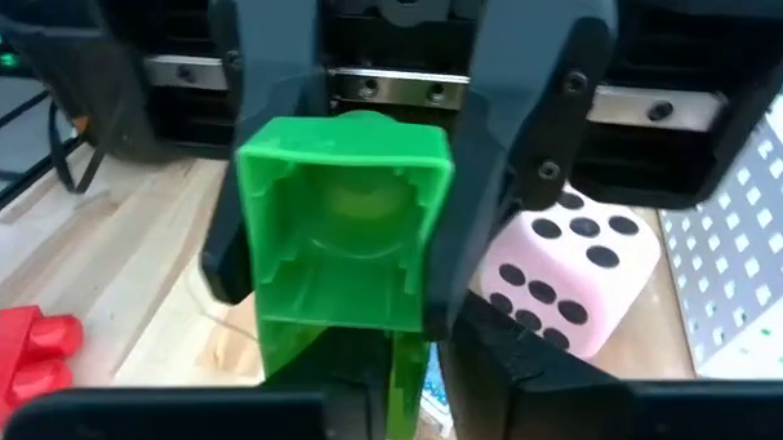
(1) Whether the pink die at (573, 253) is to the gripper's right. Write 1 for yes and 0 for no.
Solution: 1
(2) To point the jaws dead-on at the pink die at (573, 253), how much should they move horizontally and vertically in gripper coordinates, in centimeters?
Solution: right: 9 / down: 4
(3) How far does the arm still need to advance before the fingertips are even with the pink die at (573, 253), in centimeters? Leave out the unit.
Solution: 11
